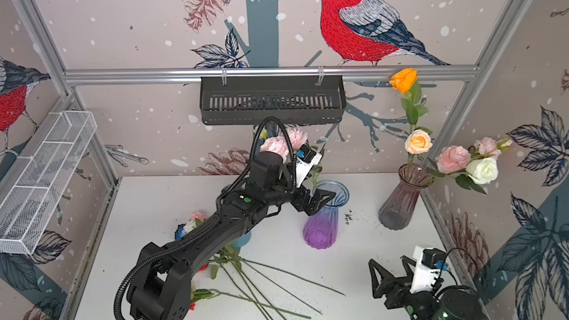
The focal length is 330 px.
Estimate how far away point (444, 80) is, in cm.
98.9
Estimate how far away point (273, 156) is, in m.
0.703
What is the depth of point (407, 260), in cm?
71.7
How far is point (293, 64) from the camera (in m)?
0.978
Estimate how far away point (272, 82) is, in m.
0.961
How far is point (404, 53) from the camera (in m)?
0.950
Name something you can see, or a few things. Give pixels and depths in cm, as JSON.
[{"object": "mauve glass vase", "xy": [395, 212], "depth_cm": 106.2}, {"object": "orange rose stem", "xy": [404, 80], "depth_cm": 90.5}, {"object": "white rose stem", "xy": [479, 172], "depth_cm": 66.8}, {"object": "pink carnation stem", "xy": [454, 159], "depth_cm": 82.9}, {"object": "black hanging wire basket", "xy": [245, 103], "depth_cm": 109.7}, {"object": "white wire mesh basket", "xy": [62, 139], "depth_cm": 91.9}]
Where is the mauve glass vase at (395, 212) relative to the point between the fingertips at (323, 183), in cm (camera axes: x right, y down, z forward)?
28.5, 8.1, 23.0
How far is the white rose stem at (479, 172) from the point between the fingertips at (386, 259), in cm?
25.8
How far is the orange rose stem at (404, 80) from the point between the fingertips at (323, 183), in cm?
38.4
